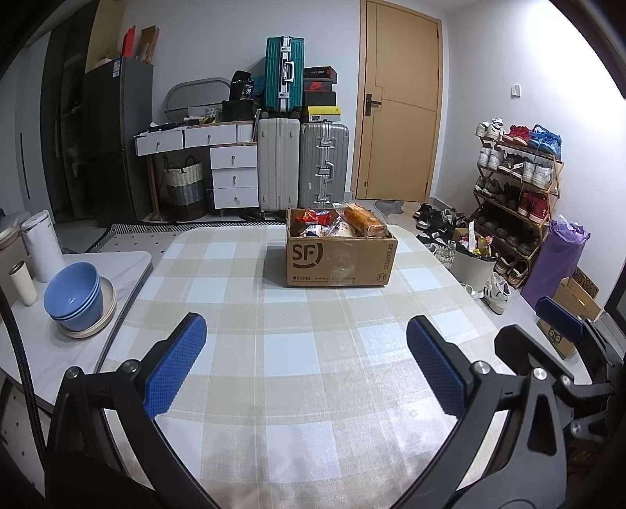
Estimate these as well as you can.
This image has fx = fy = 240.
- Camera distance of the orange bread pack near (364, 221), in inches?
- Somewhere near 21.9 in.
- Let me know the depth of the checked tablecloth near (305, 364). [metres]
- 0.372 m or so.
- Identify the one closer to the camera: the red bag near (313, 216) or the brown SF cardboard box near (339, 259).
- Going with the brown SF cardboard box.
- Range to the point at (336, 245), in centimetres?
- 51.3 cm from the camera.
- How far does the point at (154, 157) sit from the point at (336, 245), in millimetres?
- Roughly 2332 mm in a straight line.
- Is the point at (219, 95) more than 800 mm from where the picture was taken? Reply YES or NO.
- YES
